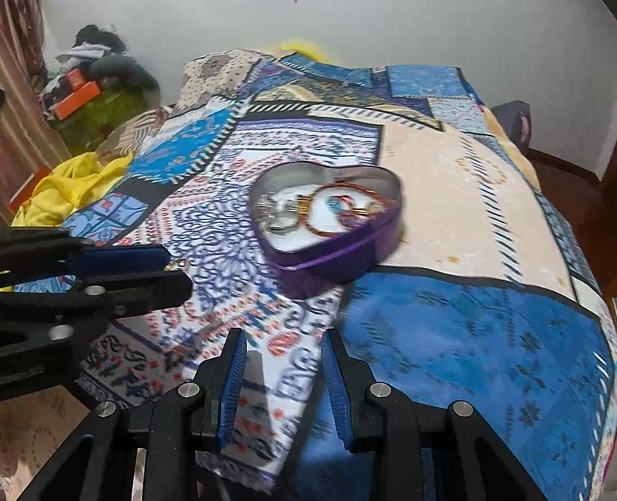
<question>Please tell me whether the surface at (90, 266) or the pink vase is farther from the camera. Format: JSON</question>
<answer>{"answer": null}</answer>
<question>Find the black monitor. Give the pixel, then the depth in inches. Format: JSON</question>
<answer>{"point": null, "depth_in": null}</answer>
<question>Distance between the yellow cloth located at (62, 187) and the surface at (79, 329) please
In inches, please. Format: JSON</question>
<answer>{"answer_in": 25.3}</answer>
